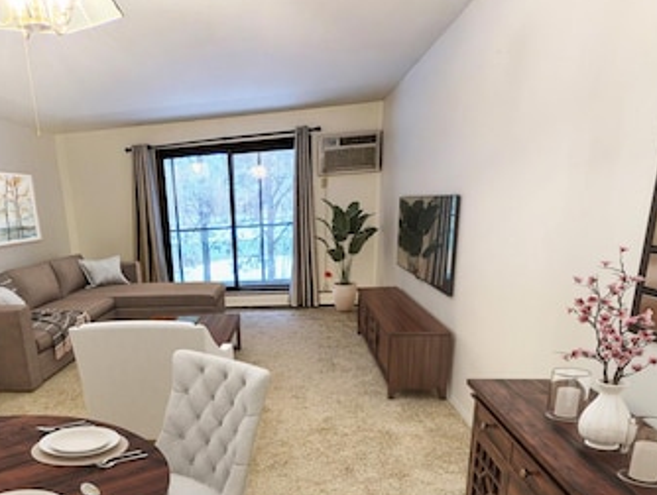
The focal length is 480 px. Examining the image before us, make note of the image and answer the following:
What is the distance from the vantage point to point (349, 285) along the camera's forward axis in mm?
6337

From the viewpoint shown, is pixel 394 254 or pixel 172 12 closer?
pixel 172 12

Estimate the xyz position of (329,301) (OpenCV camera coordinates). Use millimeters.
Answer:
(-61, 767, 6632)

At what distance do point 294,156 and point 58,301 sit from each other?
3467 mm

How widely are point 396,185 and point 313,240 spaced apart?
4.35 ft

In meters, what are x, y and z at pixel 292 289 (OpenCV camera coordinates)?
(-0.55, 0.59, 6.49)

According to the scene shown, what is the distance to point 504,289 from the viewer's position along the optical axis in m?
2.82

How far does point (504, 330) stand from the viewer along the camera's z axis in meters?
2.79

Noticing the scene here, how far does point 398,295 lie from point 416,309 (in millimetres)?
653

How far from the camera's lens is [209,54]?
3.58m

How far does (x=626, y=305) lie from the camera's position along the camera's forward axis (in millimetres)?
1944

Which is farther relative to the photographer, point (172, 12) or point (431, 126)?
point (431, 126)

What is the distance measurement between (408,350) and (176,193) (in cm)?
440

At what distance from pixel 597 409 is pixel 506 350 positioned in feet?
4.06

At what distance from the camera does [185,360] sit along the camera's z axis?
5.64 ft

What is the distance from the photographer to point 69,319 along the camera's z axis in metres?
4.10

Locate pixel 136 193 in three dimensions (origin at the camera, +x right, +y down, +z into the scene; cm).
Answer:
(-262, -73, 632)

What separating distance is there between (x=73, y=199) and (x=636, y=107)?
6361 millimetres

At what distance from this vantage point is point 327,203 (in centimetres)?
653

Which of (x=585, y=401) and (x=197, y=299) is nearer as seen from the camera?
(x=585, y=401)

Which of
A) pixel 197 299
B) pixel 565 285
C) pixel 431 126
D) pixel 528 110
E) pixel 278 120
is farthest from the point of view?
pixel 278 120

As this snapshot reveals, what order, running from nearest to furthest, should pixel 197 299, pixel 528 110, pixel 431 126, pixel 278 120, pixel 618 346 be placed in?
pixel 618 346, pixel 528 110, pixel 431 126, pixel 197 299, pixel 278 120

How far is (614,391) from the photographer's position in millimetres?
1519
